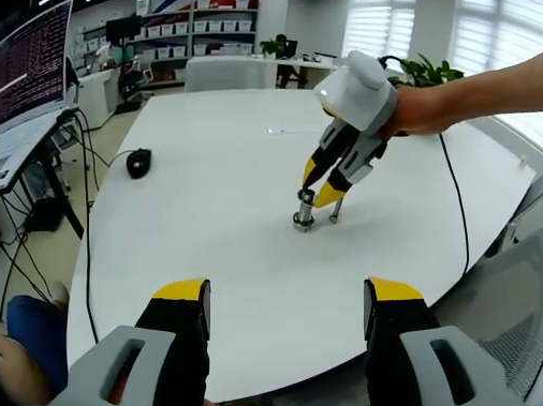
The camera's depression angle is 41°.
